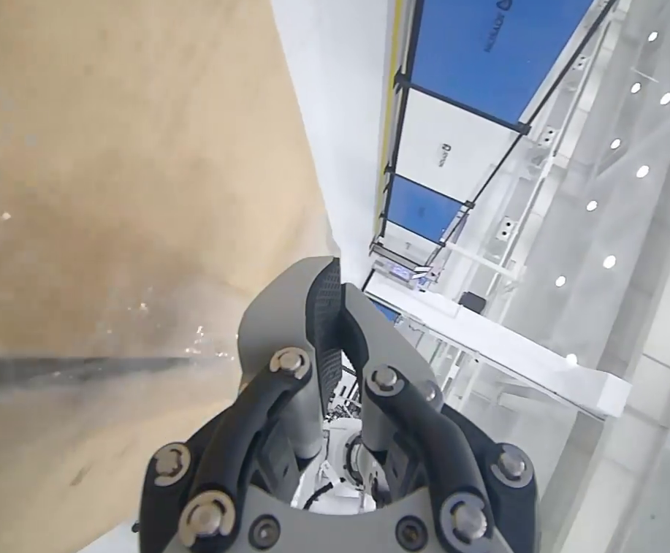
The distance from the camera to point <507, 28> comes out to 2.01 metres.
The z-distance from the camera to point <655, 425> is 4.77 metres.
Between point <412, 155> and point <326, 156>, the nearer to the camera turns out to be point <326, 156>.
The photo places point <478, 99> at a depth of 2.60 metres.
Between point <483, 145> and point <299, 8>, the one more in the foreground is point <299, 8>.
